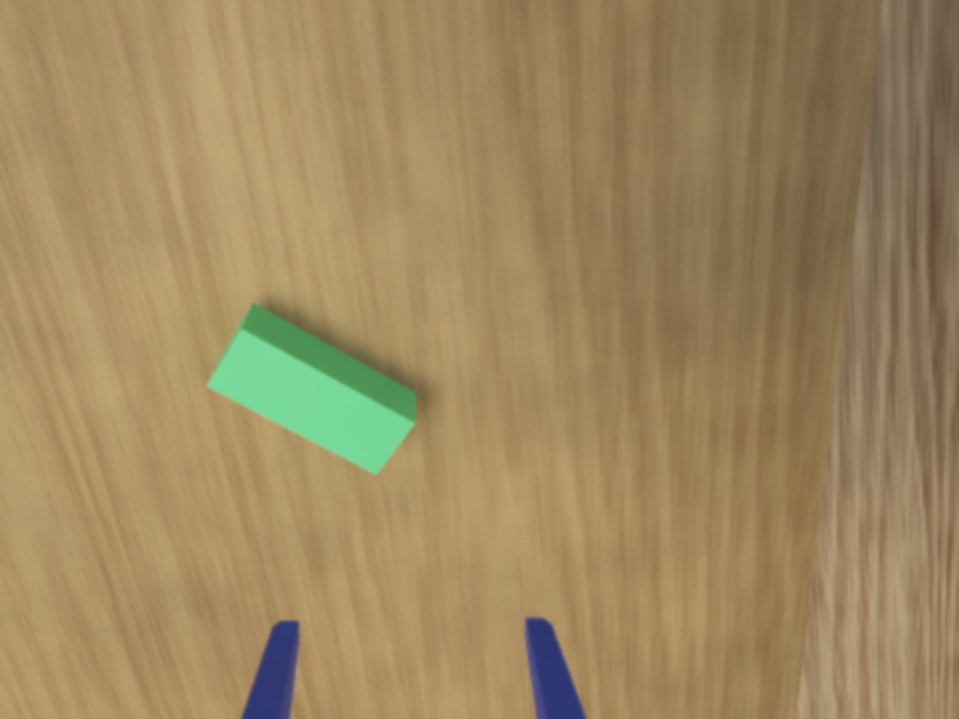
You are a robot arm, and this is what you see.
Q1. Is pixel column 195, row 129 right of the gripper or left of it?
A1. left

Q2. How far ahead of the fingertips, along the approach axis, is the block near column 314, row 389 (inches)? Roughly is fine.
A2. 3

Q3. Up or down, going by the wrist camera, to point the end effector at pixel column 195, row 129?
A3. up

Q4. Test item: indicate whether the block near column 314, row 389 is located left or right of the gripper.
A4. left

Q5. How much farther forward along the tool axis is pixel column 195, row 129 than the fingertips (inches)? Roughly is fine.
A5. 4

